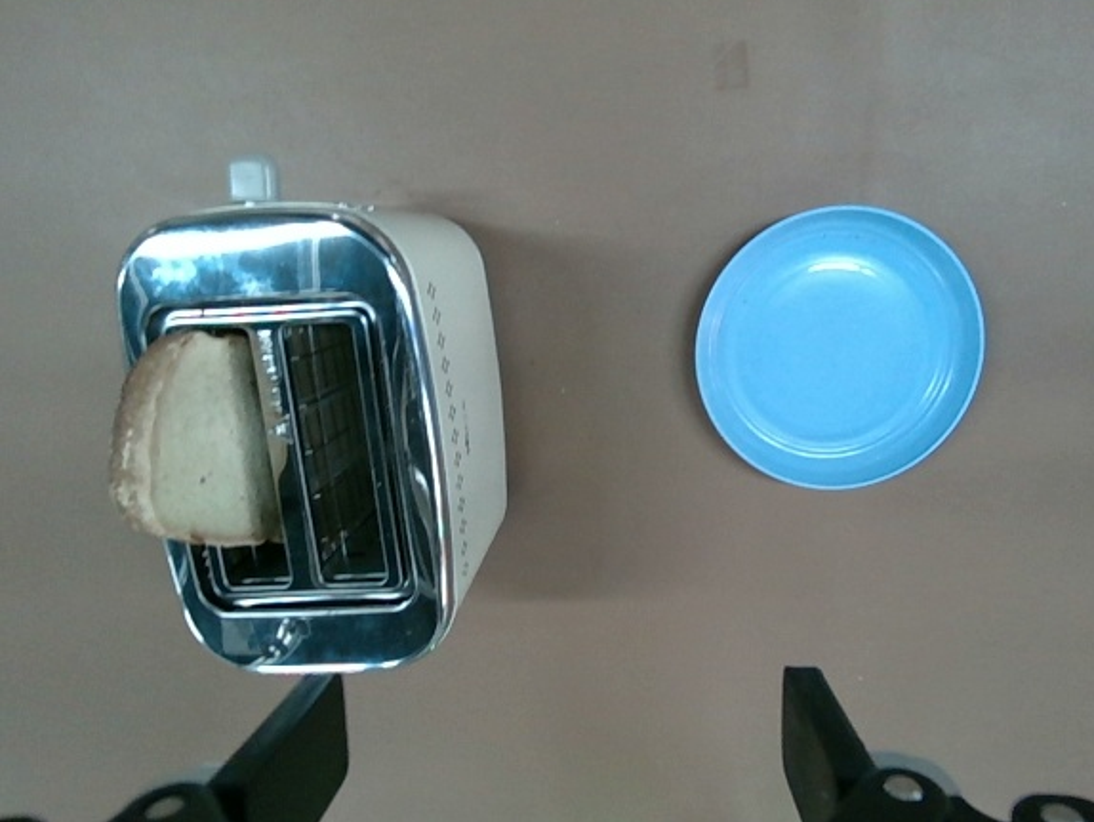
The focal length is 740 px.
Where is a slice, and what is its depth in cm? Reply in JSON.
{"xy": [193, 479], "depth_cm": 34.0}
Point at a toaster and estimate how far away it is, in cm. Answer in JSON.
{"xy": [357, 302], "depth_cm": 35.0}
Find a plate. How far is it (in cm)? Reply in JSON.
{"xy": [841, 327], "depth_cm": 52.1}
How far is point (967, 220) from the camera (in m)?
0.509
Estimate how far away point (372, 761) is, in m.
0.630
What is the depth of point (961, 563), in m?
0.568
